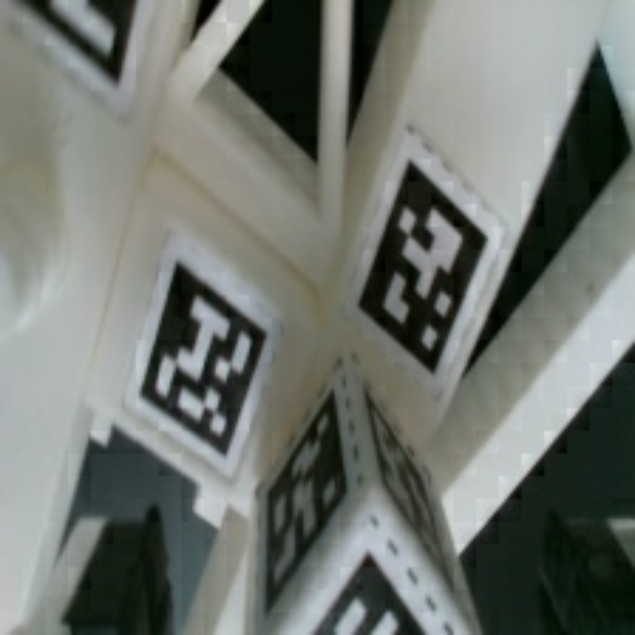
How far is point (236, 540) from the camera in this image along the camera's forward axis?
11.2 centimetres

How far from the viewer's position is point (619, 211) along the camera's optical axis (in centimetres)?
18.7

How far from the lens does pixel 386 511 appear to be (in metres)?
0.07

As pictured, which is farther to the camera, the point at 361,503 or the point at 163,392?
the point at 163,392

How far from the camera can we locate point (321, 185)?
0.10 m

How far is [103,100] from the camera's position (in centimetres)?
8.1

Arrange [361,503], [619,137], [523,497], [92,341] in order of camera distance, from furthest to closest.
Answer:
[523,497], [619,137], [92,341], [361,503]

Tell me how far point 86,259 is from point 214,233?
0.02 meters

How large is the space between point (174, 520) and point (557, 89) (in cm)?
19.9

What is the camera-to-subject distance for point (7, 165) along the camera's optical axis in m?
0.08

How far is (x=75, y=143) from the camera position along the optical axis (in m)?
0.08

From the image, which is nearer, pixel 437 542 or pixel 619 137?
pixel 437 542

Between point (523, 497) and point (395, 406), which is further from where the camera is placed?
point (523, 497)

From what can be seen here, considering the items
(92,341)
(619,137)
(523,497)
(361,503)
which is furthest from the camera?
(523,497)

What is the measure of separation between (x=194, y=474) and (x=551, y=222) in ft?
0.56

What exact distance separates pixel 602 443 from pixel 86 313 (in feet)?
0.79

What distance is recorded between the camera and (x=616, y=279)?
0.576 ft

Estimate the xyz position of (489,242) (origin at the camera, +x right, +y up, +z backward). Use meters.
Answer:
(0.034, 0.008, -0.092)

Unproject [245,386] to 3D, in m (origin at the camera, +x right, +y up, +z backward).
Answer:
(-0.016, -0.009, -0.096)

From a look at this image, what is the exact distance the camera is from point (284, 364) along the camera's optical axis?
0.10 m

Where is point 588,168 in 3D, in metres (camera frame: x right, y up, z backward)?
(0.116, 0.035, -0.195)

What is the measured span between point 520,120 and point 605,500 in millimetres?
206

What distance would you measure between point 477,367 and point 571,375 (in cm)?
4.0
